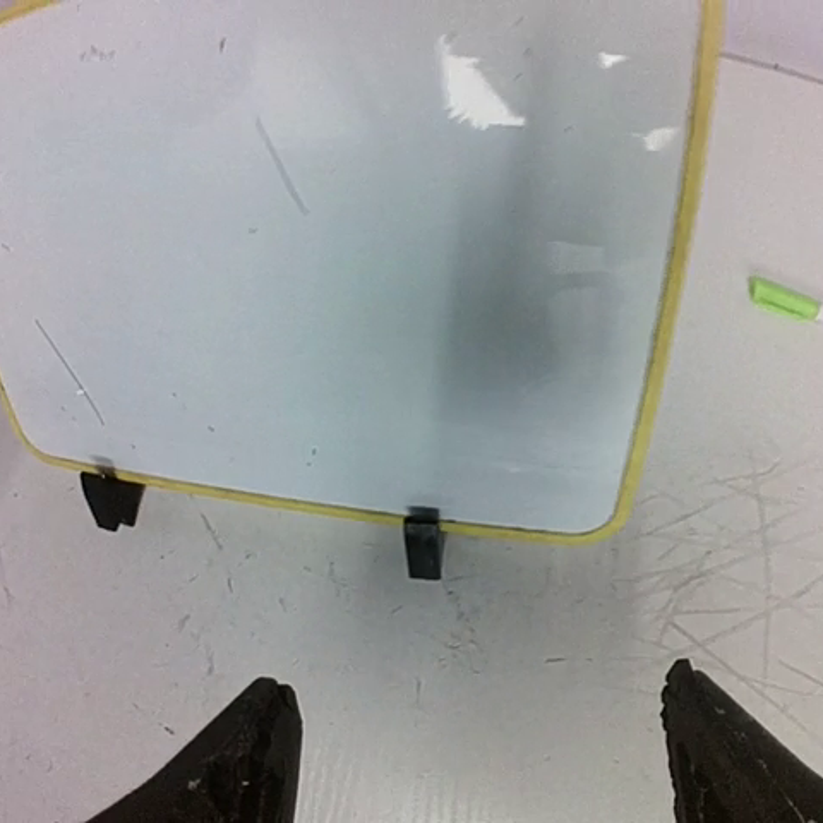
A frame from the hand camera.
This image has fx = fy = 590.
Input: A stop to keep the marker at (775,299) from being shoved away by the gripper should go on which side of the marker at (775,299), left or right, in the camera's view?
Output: right
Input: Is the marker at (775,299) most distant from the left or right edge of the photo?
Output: left
